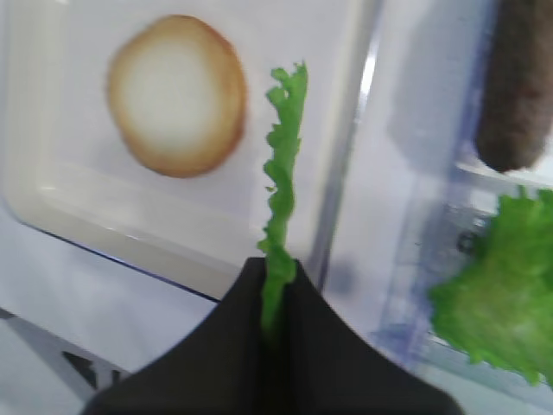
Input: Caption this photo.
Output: Gripper holding a frilly green leaf
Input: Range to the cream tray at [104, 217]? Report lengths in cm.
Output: 31.1
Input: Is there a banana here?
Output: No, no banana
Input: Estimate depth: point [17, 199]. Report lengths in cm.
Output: 32.1
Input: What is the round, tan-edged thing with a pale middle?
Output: A bun half
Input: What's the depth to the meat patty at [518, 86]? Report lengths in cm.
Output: 13.6
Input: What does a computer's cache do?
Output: It keeps frequently used data close at hand so it can be reached faster.
